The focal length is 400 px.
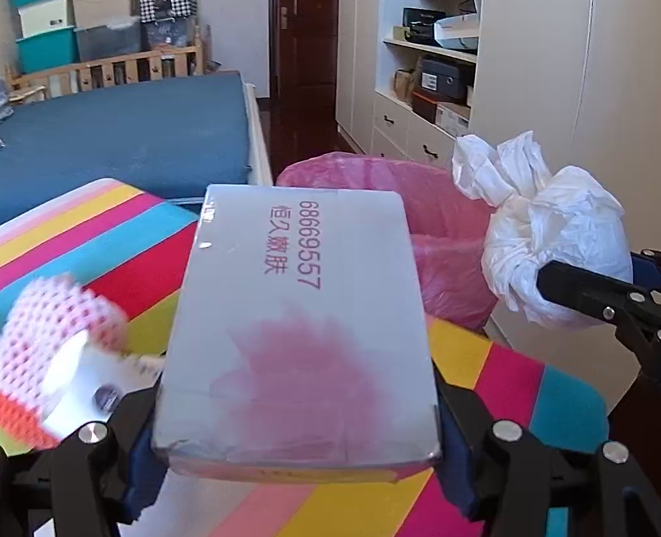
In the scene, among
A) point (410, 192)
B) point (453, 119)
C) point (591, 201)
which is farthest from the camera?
point (453, 119)

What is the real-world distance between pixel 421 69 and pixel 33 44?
10.442 ft

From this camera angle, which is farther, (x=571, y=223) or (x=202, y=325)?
(x=571, y=223)

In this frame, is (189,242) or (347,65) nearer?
(189,242)

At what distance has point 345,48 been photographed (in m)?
2.475

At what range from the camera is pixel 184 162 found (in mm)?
856

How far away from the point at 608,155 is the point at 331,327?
2.783 feet

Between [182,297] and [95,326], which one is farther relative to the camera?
[95,326]

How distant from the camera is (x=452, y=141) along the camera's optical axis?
132.0 cm

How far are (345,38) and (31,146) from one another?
222.9 centimetres

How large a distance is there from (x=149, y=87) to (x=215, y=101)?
59.7 centimetres

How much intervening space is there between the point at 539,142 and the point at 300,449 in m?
1.029

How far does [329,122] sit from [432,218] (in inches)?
126.76

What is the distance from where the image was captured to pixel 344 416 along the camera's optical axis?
0.085 meters

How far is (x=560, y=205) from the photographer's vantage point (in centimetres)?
14.9

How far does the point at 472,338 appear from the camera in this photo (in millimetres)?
269

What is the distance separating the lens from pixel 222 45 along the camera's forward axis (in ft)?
11.410

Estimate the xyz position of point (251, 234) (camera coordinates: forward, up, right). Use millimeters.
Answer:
(113, 10, -23)

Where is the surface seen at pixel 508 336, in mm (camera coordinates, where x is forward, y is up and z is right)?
(1087, -202, 530)

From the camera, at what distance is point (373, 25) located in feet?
6.297

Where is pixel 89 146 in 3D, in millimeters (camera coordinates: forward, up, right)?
(949, 350, -687)

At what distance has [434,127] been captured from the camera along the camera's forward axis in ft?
4.734

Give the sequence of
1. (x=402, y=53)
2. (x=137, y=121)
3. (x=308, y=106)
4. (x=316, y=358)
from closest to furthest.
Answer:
(x=316, y=358)
(x=137, y=121)
(x=402, y=53)
(x=308, y=106)
